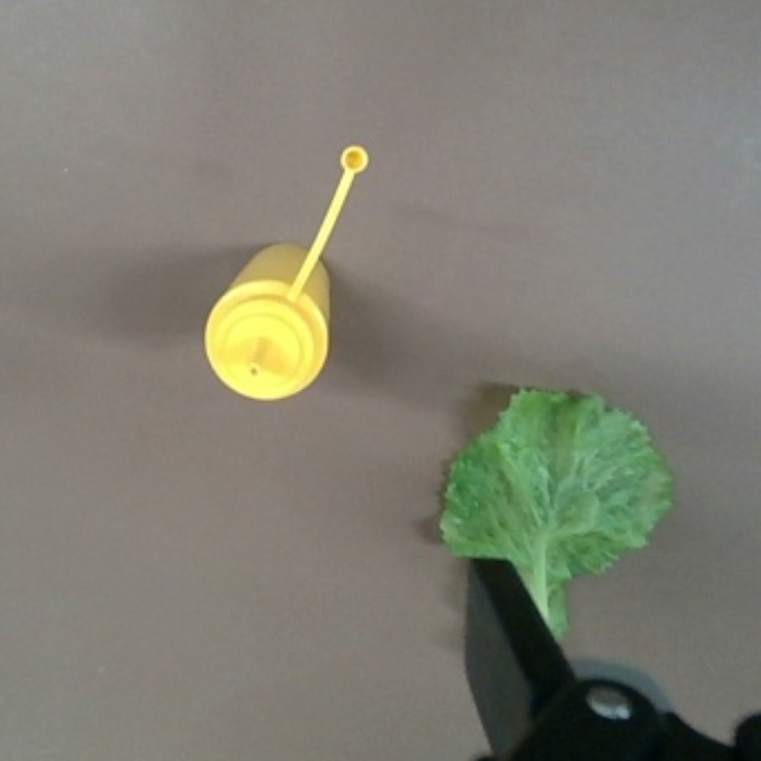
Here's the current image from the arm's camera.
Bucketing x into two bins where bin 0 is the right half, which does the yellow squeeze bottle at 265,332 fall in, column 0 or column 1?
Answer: column 1
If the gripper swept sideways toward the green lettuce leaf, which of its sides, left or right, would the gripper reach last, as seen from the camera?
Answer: right
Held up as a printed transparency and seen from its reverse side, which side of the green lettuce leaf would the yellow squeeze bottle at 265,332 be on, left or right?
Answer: right
